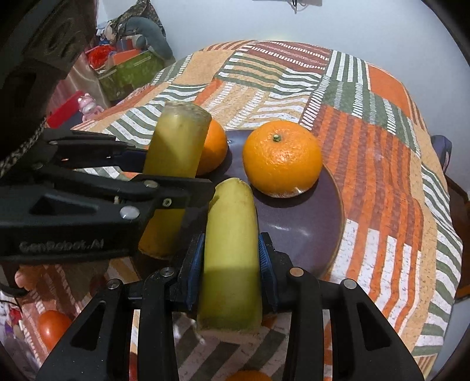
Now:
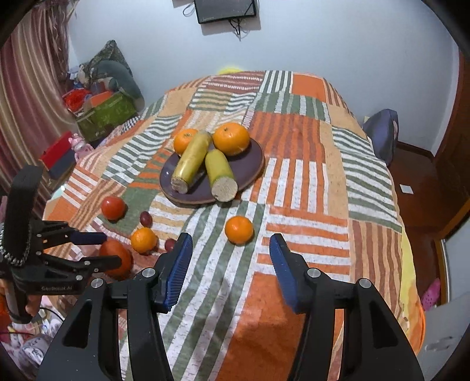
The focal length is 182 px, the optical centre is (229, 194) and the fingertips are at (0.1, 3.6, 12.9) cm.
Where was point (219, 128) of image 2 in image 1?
[261, 124]
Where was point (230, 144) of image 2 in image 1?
[281, 178]
